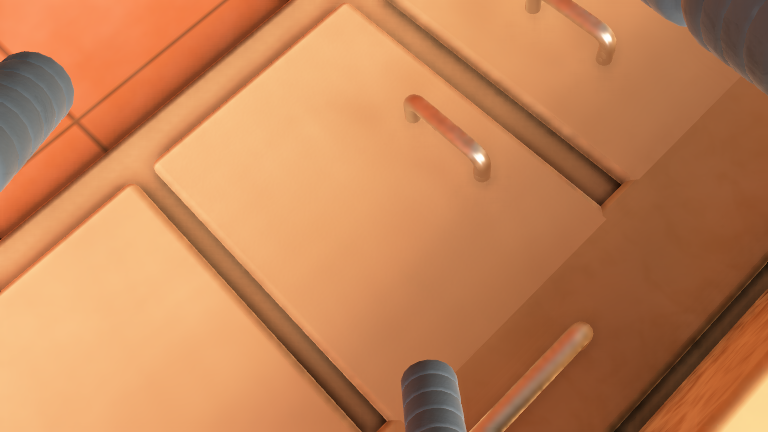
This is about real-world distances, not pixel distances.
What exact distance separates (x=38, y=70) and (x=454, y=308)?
1.535 feet

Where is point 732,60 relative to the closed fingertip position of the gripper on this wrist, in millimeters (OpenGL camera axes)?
(49, 7, 75)

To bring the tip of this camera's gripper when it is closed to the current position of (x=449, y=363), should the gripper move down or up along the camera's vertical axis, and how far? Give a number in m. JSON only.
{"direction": "down", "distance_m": 0.129}

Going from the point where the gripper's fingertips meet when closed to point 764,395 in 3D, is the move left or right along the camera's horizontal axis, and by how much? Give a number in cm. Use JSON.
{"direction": "right", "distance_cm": 18.6}

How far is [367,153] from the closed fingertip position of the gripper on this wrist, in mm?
477

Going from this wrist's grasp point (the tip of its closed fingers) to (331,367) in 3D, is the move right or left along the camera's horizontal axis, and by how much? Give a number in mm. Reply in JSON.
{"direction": "left", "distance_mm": 39}

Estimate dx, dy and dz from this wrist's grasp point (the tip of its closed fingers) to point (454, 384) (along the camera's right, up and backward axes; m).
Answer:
(0.024, -0.059, -0.029)

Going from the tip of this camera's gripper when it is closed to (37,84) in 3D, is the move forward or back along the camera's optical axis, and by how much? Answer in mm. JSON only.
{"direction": "back", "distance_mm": 27}

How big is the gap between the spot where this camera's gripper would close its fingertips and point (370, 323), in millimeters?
429

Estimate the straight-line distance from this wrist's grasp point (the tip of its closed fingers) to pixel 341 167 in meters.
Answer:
0.475

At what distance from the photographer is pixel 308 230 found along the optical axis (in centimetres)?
62.0

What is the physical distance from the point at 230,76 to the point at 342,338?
294 mm

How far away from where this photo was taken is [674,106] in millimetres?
626

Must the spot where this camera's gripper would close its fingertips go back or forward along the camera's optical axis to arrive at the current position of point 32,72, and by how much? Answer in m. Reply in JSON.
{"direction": "back", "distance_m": 0.026}

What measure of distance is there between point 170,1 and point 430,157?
26.7 cm

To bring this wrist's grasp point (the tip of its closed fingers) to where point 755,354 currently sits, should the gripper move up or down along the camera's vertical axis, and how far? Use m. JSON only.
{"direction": "down", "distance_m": 0.085}

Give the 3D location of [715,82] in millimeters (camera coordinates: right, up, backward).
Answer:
(290, 117, -631)

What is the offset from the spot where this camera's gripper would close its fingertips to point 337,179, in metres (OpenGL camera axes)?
(-0.037, 0.019, -0.469)

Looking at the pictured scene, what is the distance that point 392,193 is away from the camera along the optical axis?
625 millimetres

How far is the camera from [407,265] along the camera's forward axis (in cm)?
59.9
